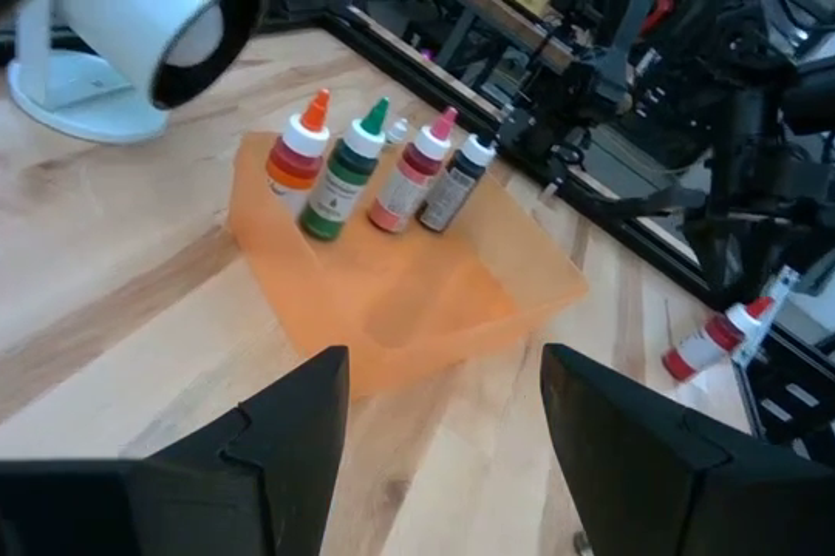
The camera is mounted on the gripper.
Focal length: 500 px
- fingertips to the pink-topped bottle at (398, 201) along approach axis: 330 mm.
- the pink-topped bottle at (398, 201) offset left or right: Left 16 mm.
